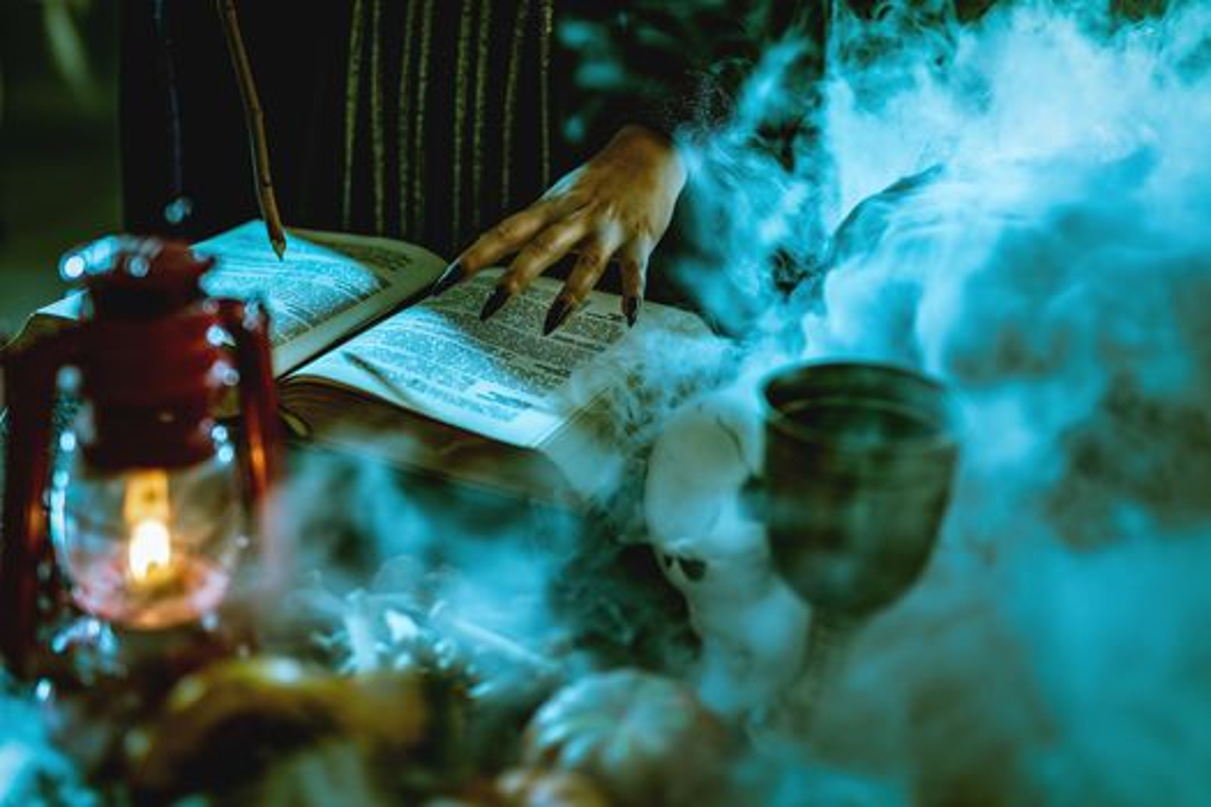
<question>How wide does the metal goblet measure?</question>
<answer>about 7.9 centimeters</answer>
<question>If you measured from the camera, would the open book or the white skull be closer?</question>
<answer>the white skull</answer>
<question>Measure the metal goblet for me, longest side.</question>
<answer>about 15.9 centimeters</answer>
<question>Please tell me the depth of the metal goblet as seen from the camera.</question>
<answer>about 74.6 centimeters</answer>
